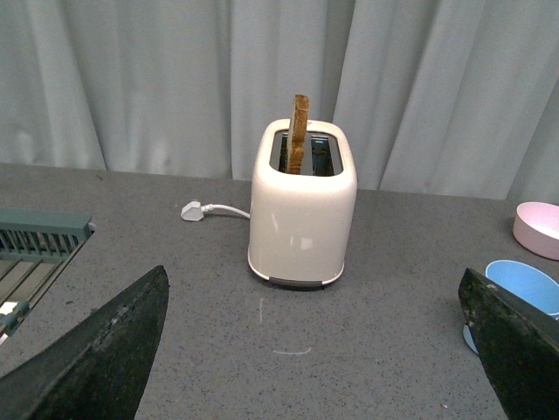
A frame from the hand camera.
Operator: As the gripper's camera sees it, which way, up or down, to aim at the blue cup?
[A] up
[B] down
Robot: B
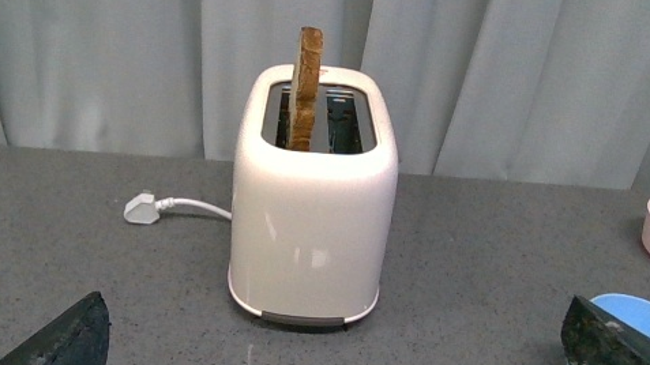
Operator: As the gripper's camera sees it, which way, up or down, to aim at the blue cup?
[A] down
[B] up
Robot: A
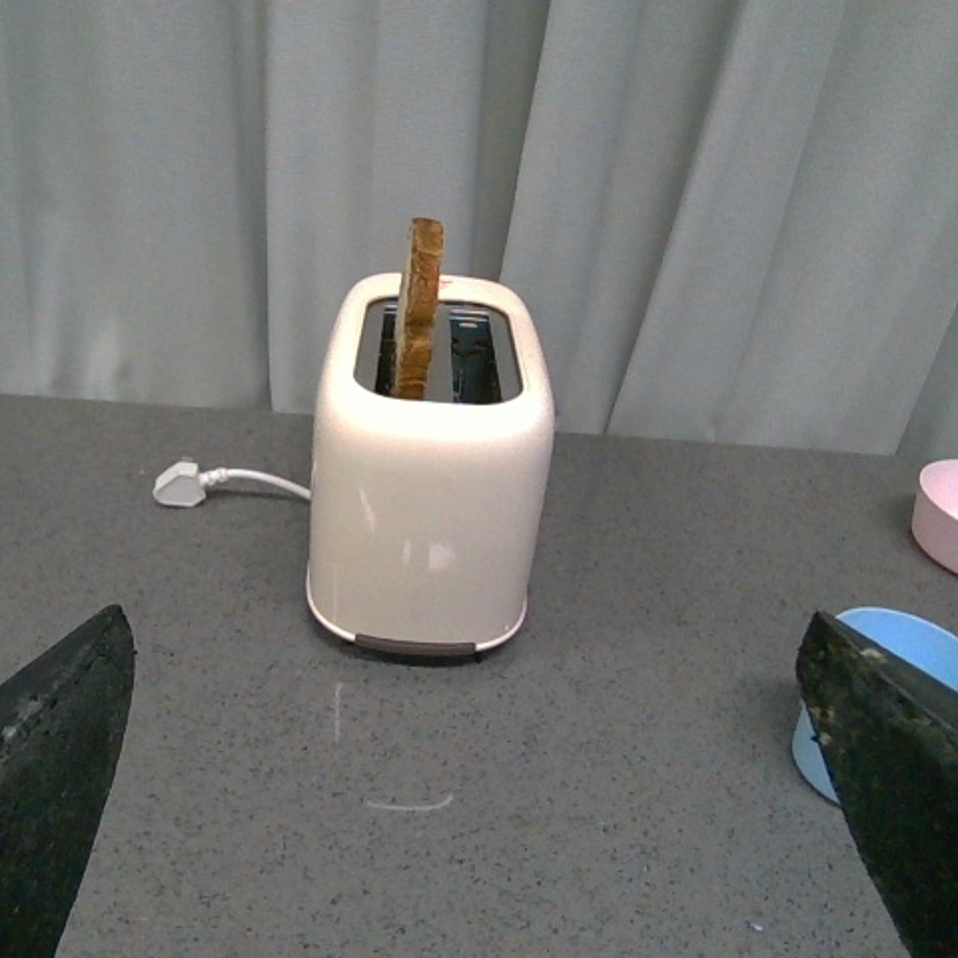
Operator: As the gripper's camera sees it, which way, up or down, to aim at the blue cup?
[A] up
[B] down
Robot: B
